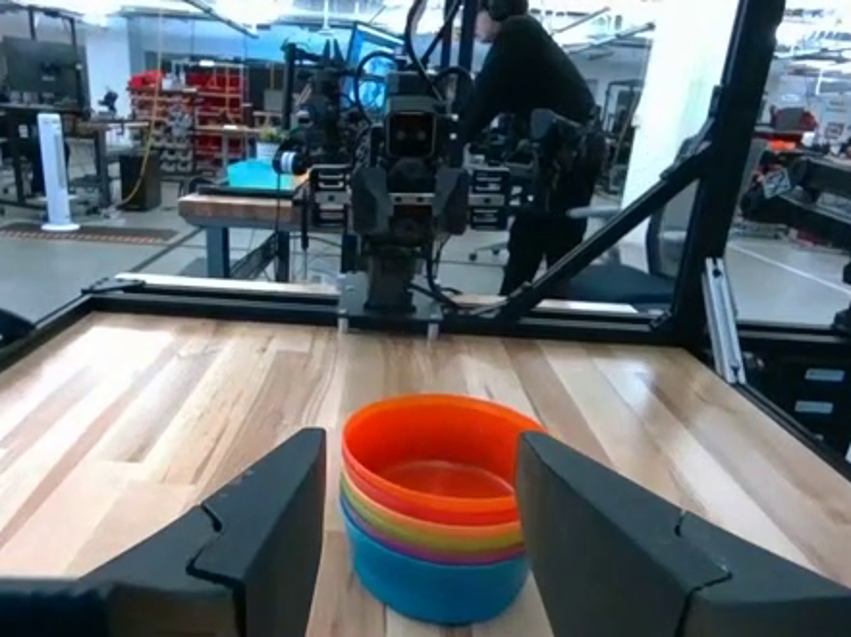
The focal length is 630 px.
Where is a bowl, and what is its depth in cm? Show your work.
Location: (444, 595)
Edge pixels: (353, 560), (514, 598)
Size in the image = sqrt((514 - 353)**2 + (598 - 560)**2) = 165 px
True size ~ 8.6 cm
Distance = focal length * true size / size in the image = 630 * 8.6 / 165 = 32.8 cm
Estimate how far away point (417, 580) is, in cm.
30.4
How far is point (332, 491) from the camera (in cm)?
43.5
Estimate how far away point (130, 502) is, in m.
0.41
